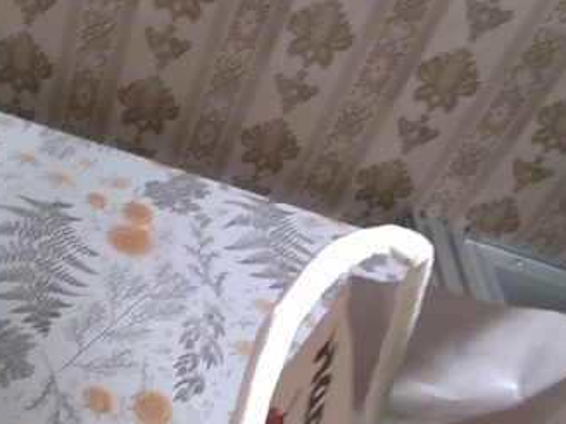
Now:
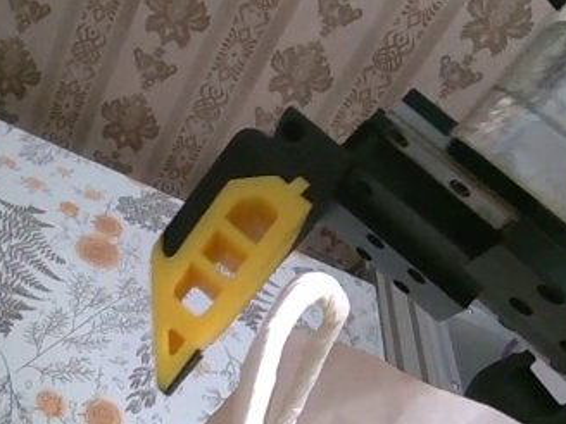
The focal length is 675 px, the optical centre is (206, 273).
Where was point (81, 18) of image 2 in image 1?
[88, 3]
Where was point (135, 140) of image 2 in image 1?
[156, 123]
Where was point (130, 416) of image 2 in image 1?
[180, 405]
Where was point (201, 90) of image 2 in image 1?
[217, 63]
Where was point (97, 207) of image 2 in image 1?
[124, 195]
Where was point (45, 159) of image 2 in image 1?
[67, 152]
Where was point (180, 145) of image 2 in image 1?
[202, 123]
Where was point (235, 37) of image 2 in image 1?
[247, 3]
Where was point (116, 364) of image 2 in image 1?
[160, 353]
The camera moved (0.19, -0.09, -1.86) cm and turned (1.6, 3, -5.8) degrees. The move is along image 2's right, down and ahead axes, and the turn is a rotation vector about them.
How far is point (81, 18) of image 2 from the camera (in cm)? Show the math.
Same point in image 1: (88, 3)
Lens distortion: small
Corrected for the turn = (88, 3) rotated by (-1.6, -3, 5.8) degrees = (80, 10)
Parallax in y = 10 − 18 = -8 px, too small to triangulate
Estimated depth ≈ 68.5 cm
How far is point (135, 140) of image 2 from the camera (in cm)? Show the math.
Same point in image 1: (156, 123)
Lens distortion: small
Corrected for the turn = (156, 123) rotated by (-1.6, -3, 5.8) degrees = (135, 136)
Parallax in y = 136 − 140 = -4 px, too small to triangulate
Estimated depth ≈ 76.6 cm
